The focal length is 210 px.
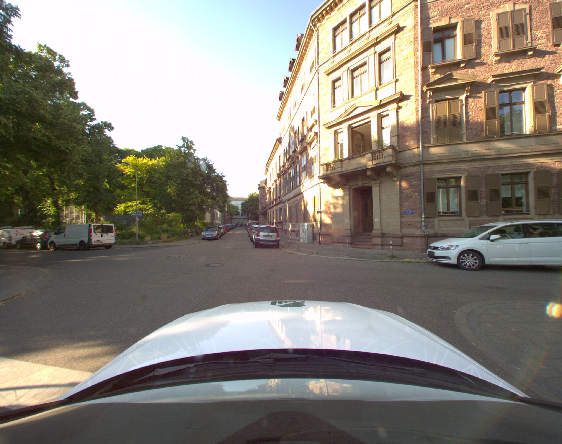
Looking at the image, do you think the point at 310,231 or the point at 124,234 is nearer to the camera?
the point at 310,231

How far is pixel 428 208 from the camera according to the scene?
35.2 ft

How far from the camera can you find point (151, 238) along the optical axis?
64.0 ft

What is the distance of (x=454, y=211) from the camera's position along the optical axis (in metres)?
10.6

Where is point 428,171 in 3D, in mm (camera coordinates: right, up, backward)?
(7452, 2524, -10886)

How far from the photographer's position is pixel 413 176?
1117cm

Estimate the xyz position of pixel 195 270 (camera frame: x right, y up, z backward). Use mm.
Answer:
(-3060, -1686, -7202)

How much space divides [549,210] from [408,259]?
690 cm

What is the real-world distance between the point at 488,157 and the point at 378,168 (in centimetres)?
484

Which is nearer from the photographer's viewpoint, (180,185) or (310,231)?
(310,231)

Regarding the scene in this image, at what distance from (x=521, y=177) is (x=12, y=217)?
165 feet

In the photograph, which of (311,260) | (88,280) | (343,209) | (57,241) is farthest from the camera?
(57,241)

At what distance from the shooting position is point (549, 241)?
654 centimetres

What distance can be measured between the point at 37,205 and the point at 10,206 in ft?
36.0

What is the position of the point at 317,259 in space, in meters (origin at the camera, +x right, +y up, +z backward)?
(1.48, -1.74, -9.65)

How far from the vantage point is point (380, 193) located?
12.3 metres

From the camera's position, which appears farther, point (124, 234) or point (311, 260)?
point (124, 234)

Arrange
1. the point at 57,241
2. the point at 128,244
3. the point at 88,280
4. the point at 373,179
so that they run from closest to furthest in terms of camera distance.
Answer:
the point at 88,280 → the point at 373,179 → the point at 57,241 → the point at 128,244

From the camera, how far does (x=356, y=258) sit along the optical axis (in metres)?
10.2

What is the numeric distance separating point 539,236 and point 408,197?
526 centimetres

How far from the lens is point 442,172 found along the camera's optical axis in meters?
10.7

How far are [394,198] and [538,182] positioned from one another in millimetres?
6003

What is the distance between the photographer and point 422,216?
1091cm
